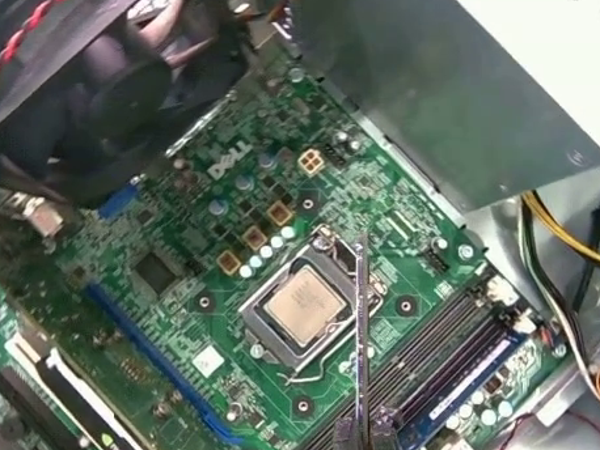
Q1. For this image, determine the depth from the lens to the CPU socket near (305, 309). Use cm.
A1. Roughly 26.6 centimeters from the viewpoint.

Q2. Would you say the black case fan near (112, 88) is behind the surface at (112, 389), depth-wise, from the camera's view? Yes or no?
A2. no

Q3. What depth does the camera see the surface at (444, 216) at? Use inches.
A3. Close to 10.8 inches.

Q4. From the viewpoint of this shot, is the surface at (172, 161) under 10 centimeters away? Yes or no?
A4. no

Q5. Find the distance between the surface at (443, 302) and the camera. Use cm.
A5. 26.9 centimeters or so.

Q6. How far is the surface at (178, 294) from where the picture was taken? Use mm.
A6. Maybe 276 millimeters.

